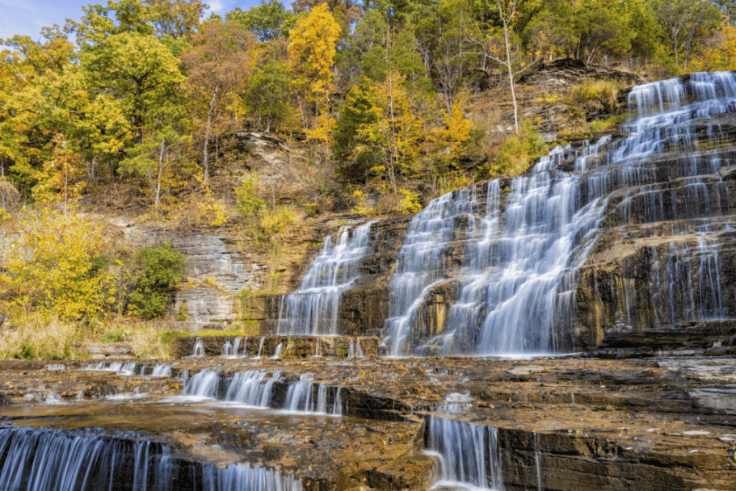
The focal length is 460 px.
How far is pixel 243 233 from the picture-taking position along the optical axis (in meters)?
20.4

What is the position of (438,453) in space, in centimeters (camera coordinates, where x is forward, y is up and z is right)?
(540, -241, 82)

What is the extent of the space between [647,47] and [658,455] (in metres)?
31.8

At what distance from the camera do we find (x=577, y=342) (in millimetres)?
8821

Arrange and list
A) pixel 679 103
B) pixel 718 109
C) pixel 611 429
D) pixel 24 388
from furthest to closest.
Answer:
pixel 679 103 > pixel 718 109 > pixel 24 388 > pixel 611 429

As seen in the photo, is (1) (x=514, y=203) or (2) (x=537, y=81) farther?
(2) (x=537, y=81)

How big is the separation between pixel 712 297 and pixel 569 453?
538cm

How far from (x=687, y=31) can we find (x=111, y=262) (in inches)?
1389

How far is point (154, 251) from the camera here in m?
18.9

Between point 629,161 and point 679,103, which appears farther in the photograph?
point 679,103

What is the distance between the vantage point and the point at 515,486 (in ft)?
15.9

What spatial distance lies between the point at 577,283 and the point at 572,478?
17.4 ft

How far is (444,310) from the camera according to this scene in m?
11.7

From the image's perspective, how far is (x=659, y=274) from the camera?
834 cm

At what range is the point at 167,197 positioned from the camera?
85.8ft

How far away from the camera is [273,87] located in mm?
28186

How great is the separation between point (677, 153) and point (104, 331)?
18.5 metres

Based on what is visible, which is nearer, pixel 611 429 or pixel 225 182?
pixel 611 429

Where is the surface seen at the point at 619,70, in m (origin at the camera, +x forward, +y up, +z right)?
(24.90, 9.61, 13.80)

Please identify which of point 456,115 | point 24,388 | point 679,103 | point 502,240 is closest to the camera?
point 24,388

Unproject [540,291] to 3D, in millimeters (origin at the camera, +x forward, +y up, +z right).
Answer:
(9782, -983, 3659)

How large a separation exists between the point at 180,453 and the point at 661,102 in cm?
2176

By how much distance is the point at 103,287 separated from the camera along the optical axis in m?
17.8
